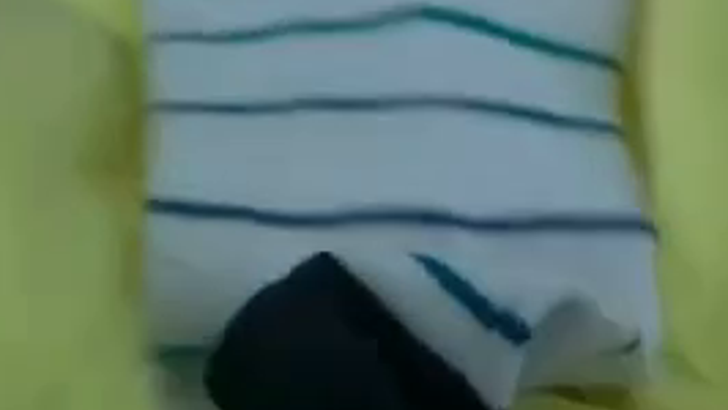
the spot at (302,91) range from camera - 14.3 cm
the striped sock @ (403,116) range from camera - 14.1 cm
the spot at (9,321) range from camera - 13.1 cm
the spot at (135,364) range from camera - 13.0 cm
